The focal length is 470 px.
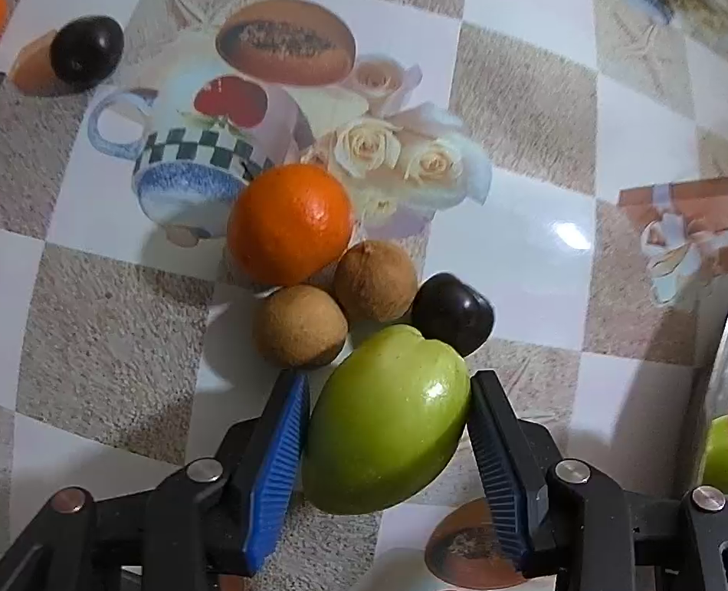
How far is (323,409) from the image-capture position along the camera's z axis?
0.355 feet

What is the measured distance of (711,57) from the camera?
0.190m

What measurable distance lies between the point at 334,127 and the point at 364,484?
0.372 ft

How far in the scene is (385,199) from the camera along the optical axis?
0.155 m

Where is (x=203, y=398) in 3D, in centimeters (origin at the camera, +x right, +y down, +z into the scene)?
(-5.1, 3.3, 14.0)

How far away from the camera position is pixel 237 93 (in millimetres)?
150

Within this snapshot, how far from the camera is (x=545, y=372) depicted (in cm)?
15.9

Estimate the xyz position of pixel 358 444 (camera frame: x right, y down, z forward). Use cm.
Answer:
(-0.1, 3.3, 10.2)

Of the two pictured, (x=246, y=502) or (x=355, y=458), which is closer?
(x=246, y=502)

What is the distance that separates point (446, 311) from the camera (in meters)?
0.134

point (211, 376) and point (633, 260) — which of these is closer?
point (211, 376)

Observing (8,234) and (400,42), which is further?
(400,42)

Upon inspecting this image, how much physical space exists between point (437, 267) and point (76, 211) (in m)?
0.126

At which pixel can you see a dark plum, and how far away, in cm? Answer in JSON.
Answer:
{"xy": [87, 52], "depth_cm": 12.5}

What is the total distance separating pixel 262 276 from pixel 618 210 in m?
0.141

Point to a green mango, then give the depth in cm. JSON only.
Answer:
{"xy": [386, 420], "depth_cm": 10.1}

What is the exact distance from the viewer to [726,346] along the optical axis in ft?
0.448

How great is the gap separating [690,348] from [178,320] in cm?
20.4

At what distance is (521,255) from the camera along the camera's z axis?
16.1 centimetres
